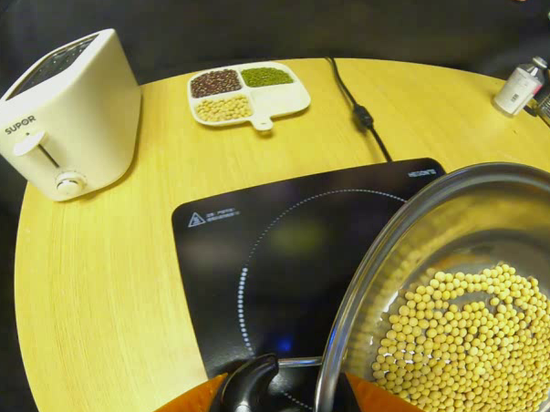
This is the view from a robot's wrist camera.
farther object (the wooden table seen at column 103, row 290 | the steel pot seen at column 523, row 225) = wooden table
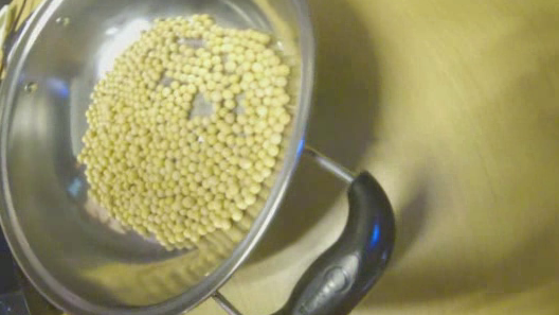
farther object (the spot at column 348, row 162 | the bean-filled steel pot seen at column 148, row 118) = bean-filled steel pot seen at column 148, row 118
